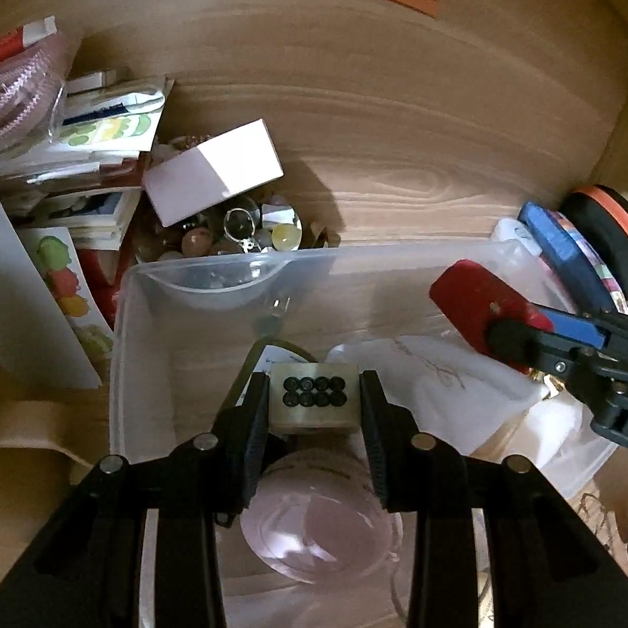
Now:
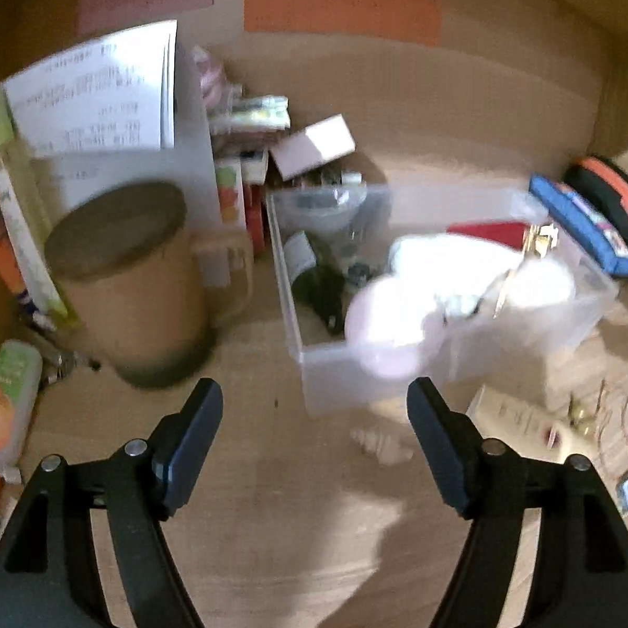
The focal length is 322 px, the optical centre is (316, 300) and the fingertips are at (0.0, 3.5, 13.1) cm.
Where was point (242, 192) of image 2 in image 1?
[82, 273]
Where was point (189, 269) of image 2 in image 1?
out of view
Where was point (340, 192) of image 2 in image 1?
[248, 259]
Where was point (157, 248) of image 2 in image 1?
out of view
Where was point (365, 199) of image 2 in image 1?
[290, 263]
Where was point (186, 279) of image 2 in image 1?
out of view
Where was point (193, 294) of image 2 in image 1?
[16, 485]
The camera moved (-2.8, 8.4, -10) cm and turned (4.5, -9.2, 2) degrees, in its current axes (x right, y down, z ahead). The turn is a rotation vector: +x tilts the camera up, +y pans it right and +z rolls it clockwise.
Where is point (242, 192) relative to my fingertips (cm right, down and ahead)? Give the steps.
Same point in image 1: (82, 273)
Lens distortion: large, but it has little effect on this depth
With the camera's turn undone = (82, 273) rotated by (-4.5, 9.2, -2) degrees = (153, 306)
Disparity in y = 306 - 192 = 114 px
Pixels from centre = 306 - 300 = 6 px
Depth = (focal length × move down - pixels from centre × move ahead) / disparity = (322 × 8.4 - 6 × (-10)) / 114 = (2704.8 - (-60)) / 114 = 2764.8 / 114 = 24.3 cm
Right of the camera ≈ -5.9 cm
Down from the camera ≈ -8.6 cm
From the fingertips = (right, down, depth) - fingertips = (-5.9, -8.6, 24.3) - (0.0, 3.5, 13.1) = (-5.9, -12.1, 11.2) cm
Is that point where the fingertips would close? no
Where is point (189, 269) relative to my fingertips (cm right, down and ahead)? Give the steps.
Same point in image 1: out of view, so can't triangulate
Depth ≈ 16.9 cm
Right of the camera ≈ -7.1 cm
Down from the camera ≈ -1.8 cm
From the fingertips = (right, down, depth) - fingertips = (-7.1, -1.8, 16.9) - (0.0, 3.5, 13.1) = (-7.1, -5.3, 3.8) cm
Is that point where the fingertips would close? no
